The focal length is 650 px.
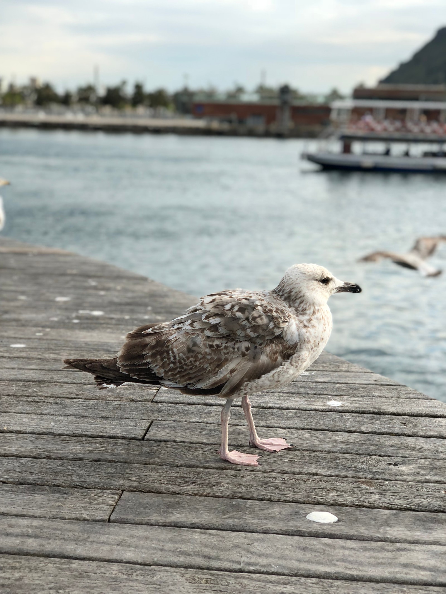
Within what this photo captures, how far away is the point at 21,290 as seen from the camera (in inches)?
280

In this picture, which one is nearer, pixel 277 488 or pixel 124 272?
pixel 277 488

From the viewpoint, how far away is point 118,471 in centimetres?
316

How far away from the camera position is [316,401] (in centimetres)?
414

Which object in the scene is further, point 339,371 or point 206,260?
point 206,260

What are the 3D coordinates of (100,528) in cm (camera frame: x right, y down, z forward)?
(-51, 96, 269)

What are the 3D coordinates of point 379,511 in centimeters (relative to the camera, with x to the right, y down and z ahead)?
(70, 95, 288)

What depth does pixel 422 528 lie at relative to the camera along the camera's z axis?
2734 mm

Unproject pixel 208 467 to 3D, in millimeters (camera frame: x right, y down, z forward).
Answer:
(-73, 850, 3227)

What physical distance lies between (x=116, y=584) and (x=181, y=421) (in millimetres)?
1497

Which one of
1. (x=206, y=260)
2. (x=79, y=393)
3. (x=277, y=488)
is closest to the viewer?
(x=277, y=488)

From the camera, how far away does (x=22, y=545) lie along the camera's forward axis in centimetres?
255

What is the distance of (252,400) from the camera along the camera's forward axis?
4.21 metres

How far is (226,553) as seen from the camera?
2.53 meters

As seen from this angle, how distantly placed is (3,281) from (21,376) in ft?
11.1

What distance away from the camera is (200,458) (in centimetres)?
332

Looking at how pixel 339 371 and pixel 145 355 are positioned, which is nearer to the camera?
pixel 145 355

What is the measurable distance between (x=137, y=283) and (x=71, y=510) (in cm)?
506

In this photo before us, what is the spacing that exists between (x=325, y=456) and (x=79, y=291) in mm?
4394

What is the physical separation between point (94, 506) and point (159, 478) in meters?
0.37

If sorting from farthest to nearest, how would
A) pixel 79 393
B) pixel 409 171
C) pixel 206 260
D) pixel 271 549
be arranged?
pixel 409 171
pixel 206 260
pixel 79 393
pixel 271 549

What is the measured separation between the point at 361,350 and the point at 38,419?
9448mm

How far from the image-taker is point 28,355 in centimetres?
489
